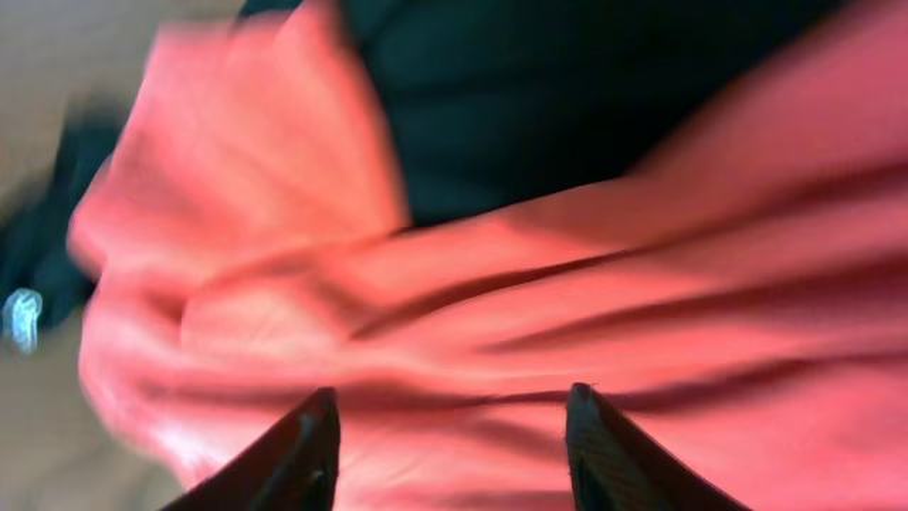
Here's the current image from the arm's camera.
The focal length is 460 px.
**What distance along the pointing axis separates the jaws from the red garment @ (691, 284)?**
8.5 cm.

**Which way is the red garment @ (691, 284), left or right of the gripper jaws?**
Right.

